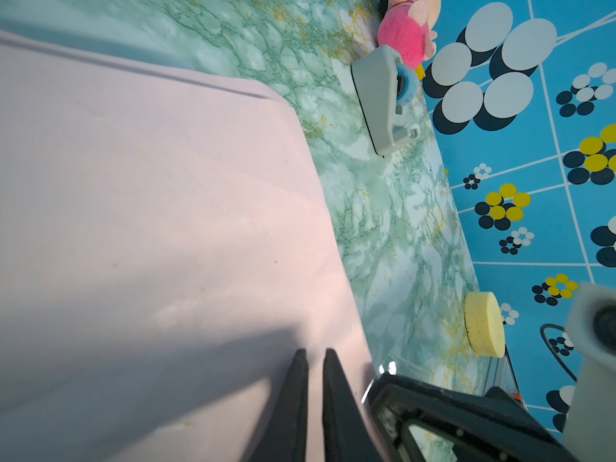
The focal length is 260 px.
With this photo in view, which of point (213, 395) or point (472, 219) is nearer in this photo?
point (213, 395)

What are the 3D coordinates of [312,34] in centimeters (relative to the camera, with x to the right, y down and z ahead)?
(0.6, -20.2, 27.2)

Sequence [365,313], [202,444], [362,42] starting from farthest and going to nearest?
1. [362,42]
2. [365,313]
3. [202,444]

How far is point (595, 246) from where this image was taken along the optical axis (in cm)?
46.0

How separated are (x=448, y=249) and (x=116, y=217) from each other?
0.488m

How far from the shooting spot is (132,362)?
66mm

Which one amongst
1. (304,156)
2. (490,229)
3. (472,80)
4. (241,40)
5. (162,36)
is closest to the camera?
(304,156)

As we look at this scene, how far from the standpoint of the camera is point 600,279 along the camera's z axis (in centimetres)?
46.7

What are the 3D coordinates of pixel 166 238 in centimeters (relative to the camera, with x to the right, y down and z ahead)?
(-3.8, 0.1, 7.1)

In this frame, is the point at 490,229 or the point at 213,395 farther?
the point at 490,229

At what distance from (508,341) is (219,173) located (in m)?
0.736

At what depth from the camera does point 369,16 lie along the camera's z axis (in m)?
0.391

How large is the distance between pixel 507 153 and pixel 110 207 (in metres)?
0.646

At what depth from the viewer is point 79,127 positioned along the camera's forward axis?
62mm

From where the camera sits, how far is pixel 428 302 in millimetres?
357

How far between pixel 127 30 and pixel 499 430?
0.260m

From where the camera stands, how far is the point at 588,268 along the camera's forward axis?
47.4 cm

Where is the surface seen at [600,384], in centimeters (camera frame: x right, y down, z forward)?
(13.1, 6.5, 11.8)

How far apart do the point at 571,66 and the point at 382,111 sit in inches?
15.82

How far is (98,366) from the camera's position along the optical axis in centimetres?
6.2

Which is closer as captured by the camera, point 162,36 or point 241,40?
point 162,36

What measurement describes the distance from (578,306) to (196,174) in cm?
18.3

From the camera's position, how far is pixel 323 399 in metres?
0.078
